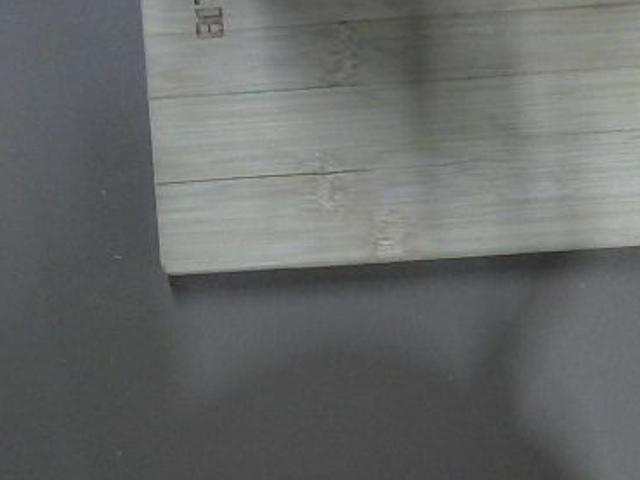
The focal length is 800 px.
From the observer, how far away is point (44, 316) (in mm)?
306

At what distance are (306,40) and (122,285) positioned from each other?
0.377 feet

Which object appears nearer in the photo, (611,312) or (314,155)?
(314,155)

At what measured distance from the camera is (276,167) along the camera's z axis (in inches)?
11.46

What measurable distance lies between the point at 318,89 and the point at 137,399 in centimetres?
13.7

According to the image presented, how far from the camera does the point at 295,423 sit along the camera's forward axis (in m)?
0.31

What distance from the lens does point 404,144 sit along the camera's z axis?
0.960 feet

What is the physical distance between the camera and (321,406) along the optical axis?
310mm

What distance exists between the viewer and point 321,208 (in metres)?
0.29

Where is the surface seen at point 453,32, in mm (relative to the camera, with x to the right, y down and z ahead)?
(47, -74, 292)

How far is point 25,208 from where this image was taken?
305 mm

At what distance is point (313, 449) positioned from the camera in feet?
1.02

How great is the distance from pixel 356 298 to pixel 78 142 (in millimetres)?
122

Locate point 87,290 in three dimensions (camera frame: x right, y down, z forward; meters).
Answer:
(-0.090, 0.019, 0.306)

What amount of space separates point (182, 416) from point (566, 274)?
15.8cm

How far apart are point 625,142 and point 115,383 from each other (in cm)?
21.0

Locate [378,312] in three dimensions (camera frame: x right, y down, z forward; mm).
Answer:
(23, 28, 310)

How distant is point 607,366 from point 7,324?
0.763 feet

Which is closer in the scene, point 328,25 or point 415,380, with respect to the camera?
point 328,25

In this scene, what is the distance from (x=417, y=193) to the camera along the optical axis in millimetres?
294
